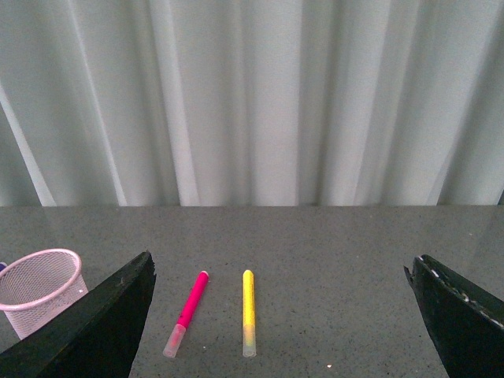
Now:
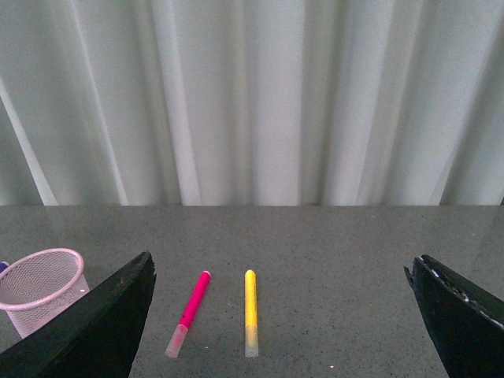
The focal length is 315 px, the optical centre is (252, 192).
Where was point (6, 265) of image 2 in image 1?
[4, 266]
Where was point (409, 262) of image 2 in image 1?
[407, 262]
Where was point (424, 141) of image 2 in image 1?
[421, 141]
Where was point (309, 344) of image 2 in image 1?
[306, 343]
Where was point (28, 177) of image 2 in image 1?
[27, 178]
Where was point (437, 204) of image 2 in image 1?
[434, 204]
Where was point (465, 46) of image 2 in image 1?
[462, 47]
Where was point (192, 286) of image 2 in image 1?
[190, 286]
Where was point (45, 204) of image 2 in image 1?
[43, 205]
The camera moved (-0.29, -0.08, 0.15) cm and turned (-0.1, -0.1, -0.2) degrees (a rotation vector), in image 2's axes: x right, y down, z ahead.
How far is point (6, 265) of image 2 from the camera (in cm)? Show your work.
In image 1: (4, 266)
Lens distortion: small
With the camera's turn undone = (4, 266) rotated by (0.1, 0.1, 0.2) degrees = (5, 264)
Disparity in x = 5 - 6 = -1 px, too small to triangulate
Depth ~ 48.7 cm
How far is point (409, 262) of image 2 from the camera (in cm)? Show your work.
In image 1: (407, 262)
Lens distortion: small
With the camera's turn undone = (407, 262) rotated by (0.1, 0.1, 0.2) degrees = (407, 262)
Disparity in x = 407 - 409 = -2 px, too small to triangulate
Depth ~ 49.6 cm
